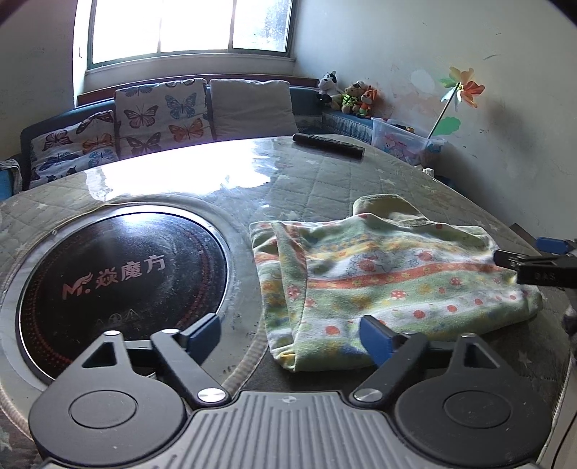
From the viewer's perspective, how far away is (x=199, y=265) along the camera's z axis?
233mm

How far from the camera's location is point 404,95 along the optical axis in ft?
4.90

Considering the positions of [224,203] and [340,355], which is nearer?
[340,355]

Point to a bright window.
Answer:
[190, 28]

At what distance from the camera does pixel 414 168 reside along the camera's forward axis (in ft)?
1.78

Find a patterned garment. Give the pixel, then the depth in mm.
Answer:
[390, 281], 217 mm

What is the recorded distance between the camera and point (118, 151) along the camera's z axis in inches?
50.70

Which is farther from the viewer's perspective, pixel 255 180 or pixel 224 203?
pixel 255 180

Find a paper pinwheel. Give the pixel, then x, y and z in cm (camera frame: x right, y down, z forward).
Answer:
(463, 88), at (93.6, -89.7, 102.4)

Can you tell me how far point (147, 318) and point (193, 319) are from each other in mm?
37

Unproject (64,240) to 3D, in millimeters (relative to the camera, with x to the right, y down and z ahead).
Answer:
(-271, -16, 236)

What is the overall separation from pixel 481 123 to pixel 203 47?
240.7 cm

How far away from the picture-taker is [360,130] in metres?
1.68

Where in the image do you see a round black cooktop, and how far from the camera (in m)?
(122, 281), 0.205 m

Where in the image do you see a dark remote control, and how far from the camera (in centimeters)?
[328,144], 55.6 centimeters

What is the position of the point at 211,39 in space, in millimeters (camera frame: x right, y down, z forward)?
(-763, -2050, 1875)

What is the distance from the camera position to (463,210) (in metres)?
0.41

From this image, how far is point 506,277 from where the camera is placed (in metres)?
0.23

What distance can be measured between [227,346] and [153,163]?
395 millimetres

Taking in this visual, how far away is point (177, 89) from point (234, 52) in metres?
1.21

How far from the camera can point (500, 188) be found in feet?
3.74

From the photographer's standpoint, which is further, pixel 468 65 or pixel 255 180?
pixel 468 65
